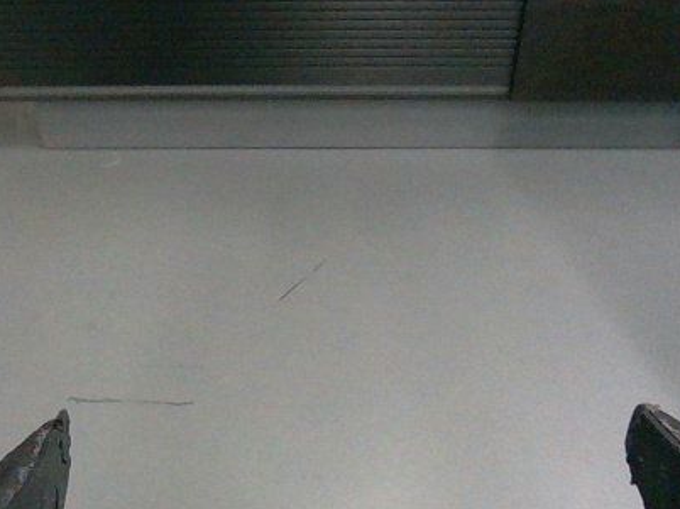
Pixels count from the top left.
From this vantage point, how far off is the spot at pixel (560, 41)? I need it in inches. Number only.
68.0
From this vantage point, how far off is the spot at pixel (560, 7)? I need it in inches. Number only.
66.6
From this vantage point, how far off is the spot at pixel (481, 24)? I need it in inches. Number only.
67.4
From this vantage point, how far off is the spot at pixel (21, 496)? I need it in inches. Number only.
3.1
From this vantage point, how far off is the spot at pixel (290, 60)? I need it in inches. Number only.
68.1
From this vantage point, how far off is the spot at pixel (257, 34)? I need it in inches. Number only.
66.8
